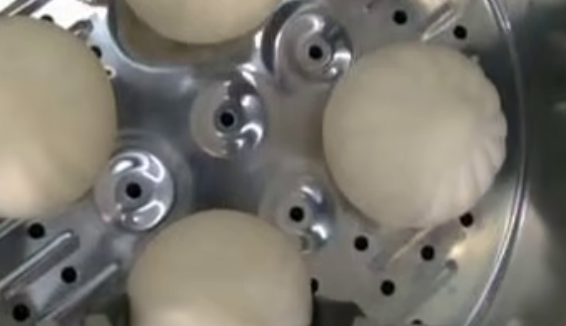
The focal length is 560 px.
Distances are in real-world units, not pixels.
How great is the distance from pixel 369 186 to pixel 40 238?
138 mm

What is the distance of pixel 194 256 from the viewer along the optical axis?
0.727 feet

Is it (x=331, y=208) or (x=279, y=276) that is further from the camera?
(x=331, y=208)

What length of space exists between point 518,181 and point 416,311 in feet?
0.248

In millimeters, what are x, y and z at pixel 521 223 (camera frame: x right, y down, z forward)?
(103, 27, 262)

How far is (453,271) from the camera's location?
26.3cm

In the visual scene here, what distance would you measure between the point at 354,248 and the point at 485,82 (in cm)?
8.6

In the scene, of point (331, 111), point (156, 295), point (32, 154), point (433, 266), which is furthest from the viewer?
point (433, 266)

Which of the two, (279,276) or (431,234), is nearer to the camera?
(279,276)

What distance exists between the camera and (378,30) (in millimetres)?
264

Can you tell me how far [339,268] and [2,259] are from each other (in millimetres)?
145

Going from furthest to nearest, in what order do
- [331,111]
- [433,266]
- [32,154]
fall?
[433,266] → [331,111] → [32,154]

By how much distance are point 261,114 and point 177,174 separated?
1.81 inches

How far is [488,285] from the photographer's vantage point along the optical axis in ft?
0.868

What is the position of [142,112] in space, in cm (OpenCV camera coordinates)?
(-6.1, -2.2, 23.4)

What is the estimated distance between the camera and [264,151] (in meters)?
0.248

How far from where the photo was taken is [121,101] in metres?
0.232

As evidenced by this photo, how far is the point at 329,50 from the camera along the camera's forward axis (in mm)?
259

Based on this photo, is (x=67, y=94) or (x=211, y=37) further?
(x=211, y=37)

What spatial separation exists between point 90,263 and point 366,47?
0.511 ft

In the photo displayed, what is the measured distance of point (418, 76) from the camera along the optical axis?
0.219 meters

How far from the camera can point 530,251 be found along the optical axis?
0.811 feet

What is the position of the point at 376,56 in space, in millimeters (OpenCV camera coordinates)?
(36, -43, 234)
